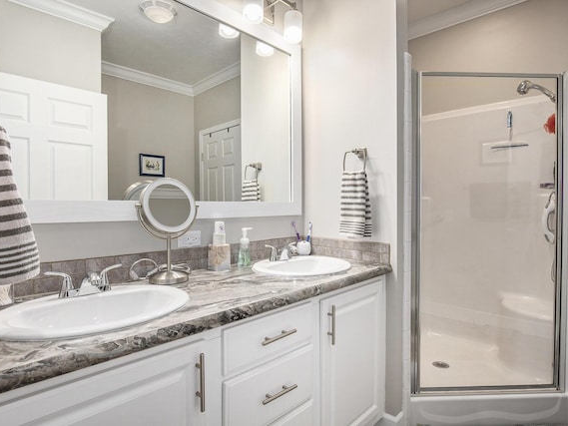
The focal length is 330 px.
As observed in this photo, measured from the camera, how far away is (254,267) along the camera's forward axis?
155 centimetres

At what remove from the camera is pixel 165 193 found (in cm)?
138

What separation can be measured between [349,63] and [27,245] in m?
1.69

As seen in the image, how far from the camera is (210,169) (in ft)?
5.29

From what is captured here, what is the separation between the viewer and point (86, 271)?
3.99 feet

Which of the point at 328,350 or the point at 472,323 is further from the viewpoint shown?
the point at 472,323

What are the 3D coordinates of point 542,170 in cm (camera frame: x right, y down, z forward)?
(148, -25, 191)

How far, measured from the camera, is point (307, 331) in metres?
1.26

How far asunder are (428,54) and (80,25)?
2.58m

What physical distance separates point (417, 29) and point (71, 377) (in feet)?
10.6

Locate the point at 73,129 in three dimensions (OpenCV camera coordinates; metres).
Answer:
(-0.76, -0.30, 1.20)

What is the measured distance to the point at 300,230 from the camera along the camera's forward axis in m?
2.07

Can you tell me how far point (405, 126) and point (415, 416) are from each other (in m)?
1.50

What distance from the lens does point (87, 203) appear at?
1.22 m

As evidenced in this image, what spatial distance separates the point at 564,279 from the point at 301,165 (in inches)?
60.5

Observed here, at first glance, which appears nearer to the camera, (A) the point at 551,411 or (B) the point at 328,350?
(B) the point at 328,350

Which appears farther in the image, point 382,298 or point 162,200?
point 382,298

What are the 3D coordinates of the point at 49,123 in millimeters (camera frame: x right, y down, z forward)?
(-814, -312, 1147)

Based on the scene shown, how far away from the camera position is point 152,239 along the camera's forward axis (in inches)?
55.5

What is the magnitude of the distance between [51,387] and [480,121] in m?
2.57

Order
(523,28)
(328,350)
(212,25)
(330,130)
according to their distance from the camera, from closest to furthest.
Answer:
(328,350) < (212,25) < (330,130) < (523,28)

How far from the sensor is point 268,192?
6.21 feet

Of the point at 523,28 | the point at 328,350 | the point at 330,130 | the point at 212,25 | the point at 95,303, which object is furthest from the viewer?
the point at 523,28
